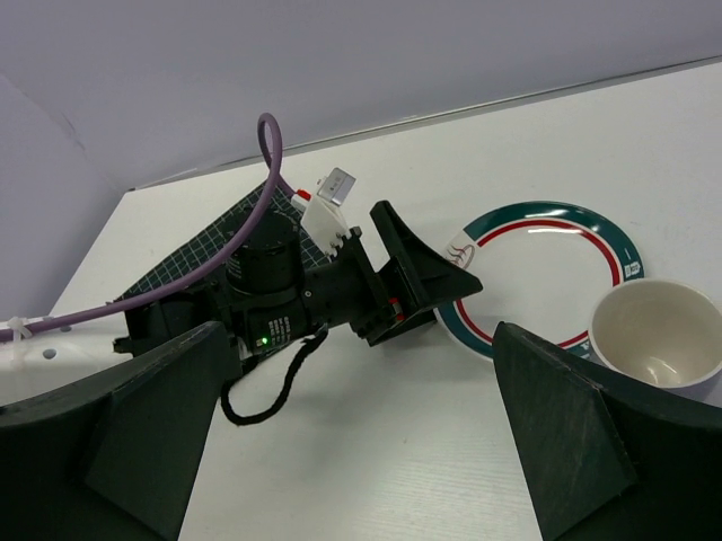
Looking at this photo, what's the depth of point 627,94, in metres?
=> It's 0.556 metres away.
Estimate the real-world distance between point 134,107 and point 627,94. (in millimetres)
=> They're about 786 millimetres apart.
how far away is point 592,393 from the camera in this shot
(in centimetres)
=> About 8.4 centimetres from the camera.
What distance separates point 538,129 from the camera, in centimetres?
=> Roughly 58.1 centimetres from the viewpoint.
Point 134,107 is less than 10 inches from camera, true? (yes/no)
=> No
